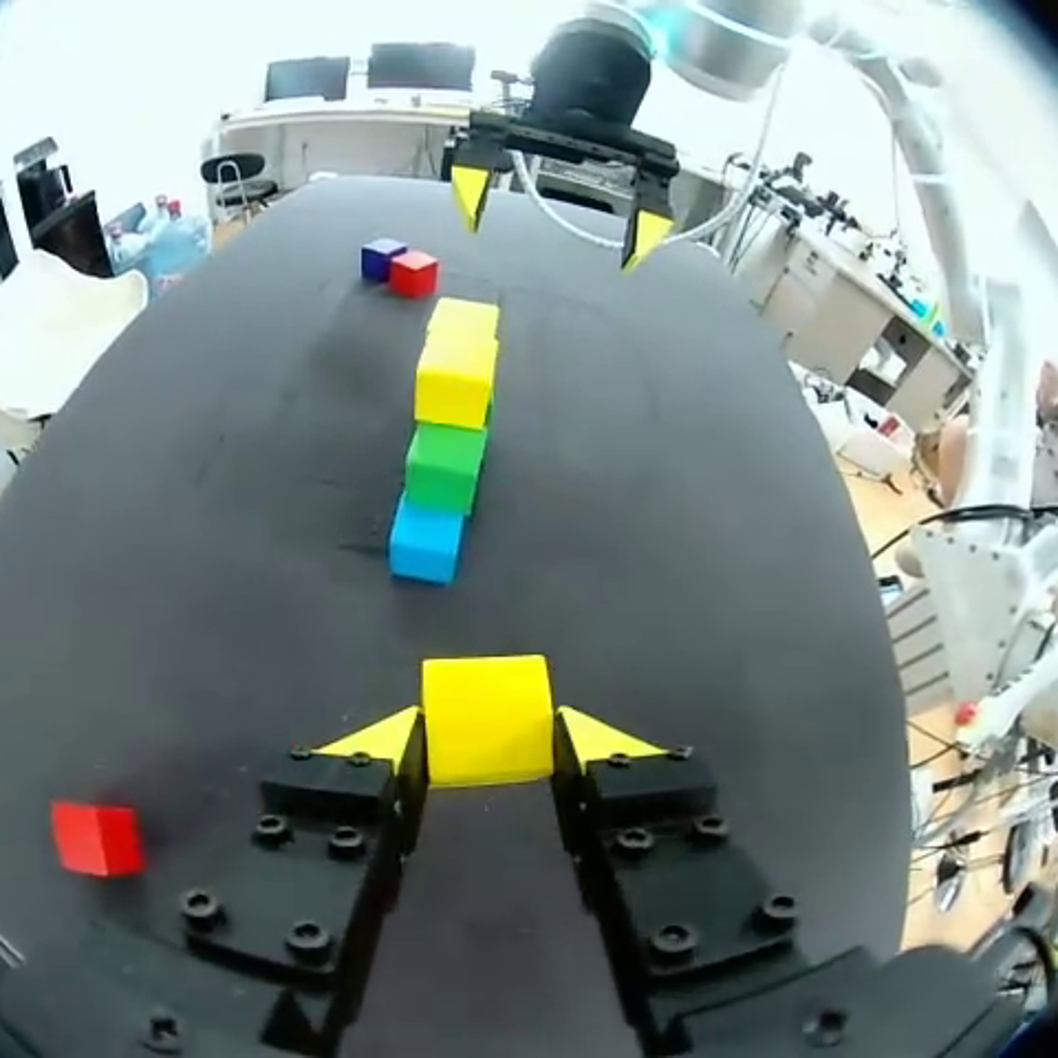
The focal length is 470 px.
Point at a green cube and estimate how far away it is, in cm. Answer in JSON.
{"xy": [446, 452], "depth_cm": 19.2}
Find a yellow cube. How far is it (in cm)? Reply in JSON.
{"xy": [490, 710], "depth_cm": 10.7}
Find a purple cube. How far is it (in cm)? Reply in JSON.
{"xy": [382, 252], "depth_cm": 34.8}
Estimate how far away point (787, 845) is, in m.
0.172
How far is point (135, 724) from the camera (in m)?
0.160
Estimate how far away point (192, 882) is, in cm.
12.8
